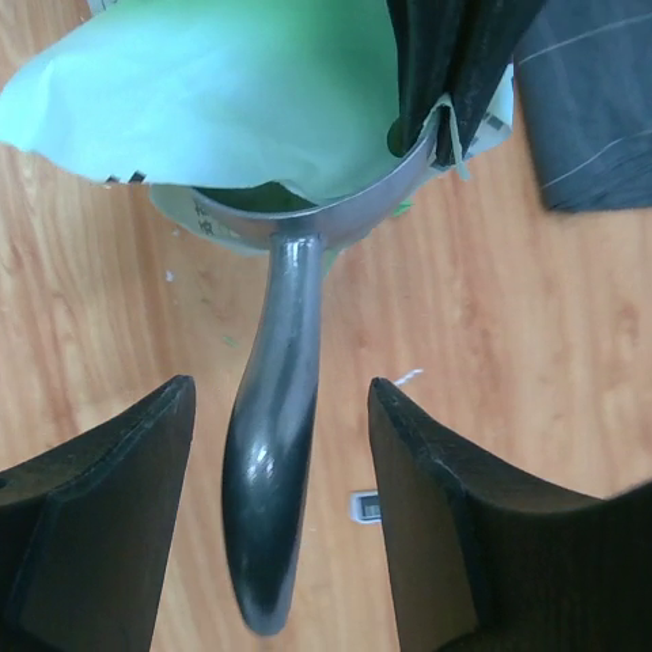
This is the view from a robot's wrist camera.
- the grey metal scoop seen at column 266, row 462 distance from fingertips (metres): 0.04
